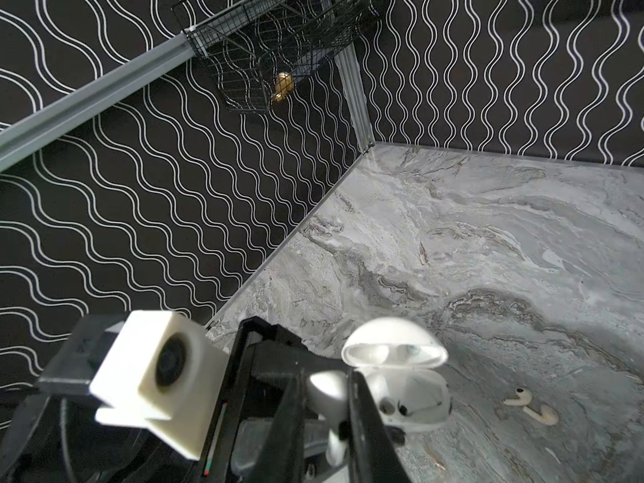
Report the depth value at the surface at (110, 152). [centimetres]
41.3
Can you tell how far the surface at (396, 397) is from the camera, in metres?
0.116
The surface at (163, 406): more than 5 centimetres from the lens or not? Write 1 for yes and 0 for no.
1
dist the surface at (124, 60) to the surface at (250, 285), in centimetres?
41.4
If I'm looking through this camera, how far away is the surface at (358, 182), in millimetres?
695
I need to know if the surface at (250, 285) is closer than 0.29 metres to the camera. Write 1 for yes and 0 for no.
0
